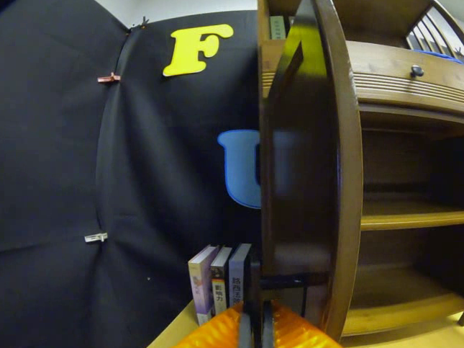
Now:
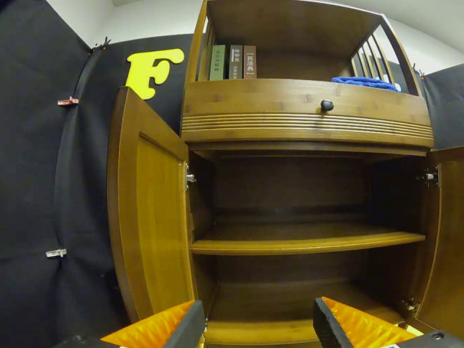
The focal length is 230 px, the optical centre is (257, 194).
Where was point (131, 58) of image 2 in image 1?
[175, 34]
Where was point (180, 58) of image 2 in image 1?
[229, 32]
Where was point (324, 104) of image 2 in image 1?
[413, 69]
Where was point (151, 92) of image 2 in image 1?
[201, 65]
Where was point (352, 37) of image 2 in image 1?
[406, 15]
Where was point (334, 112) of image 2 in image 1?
[422, 79]
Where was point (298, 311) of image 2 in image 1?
[372, 298]
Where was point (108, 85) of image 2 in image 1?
[153, 61]
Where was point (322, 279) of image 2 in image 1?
[386, 264]
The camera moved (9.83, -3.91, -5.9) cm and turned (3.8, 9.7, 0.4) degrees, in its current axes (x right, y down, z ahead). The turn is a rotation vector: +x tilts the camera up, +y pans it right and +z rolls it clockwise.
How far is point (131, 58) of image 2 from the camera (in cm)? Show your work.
Match in image 1: (175, 34)
Lens distortion: too large to triangulate
Depth by eye ≈ 80.8 cm
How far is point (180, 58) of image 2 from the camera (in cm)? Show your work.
Match in image 1: (229, 32)
Lens distortion: too large to triangulate
Depth by eye ≈ 85.5 cm
